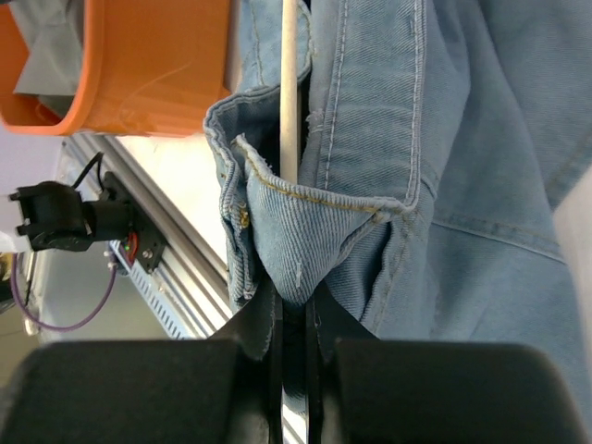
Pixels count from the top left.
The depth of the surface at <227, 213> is 113 mm.
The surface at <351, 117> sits 132 mm from the camera.
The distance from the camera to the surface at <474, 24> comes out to 254 mm.
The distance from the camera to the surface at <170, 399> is 31 mm.
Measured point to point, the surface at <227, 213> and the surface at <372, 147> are 58 mm apart.
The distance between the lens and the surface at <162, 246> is 525 mm.
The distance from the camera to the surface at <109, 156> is 617 mm.
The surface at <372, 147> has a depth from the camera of 132 mm.
